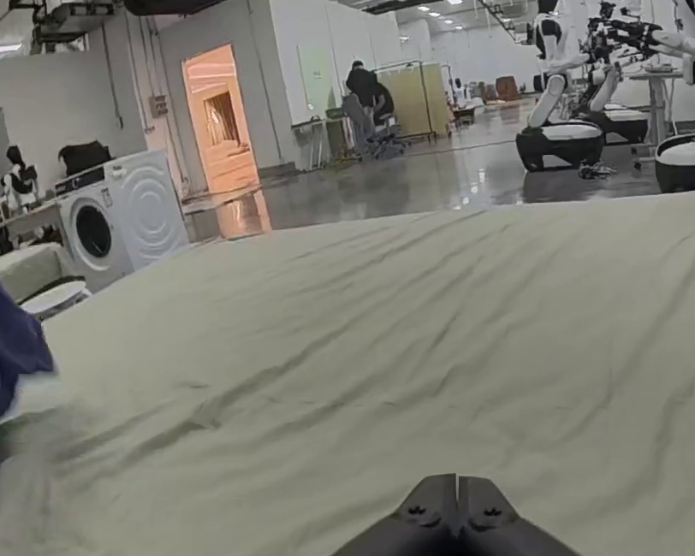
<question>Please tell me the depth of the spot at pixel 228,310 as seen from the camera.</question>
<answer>0.836 metres</answer>
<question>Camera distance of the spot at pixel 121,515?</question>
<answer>0.382 metres</answer>
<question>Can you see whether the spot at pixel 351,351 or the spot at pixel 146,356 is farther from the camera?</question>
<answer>the spot at pixel 146,356</answer>
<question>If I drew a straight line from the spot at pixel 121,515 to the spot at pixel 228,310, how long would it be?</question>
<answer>0.479 metres</answer>
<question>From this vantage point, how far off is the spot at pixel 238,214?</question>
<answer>5.661 metres</answer>
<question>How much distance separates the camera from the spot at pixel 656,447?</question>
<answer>0.296 metres</answer>
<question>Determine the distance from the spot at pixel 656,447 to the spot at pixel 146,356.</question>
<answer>0.688 metres</answer>
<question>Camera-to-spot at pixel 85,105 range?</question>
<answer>7.262 metres</answer>
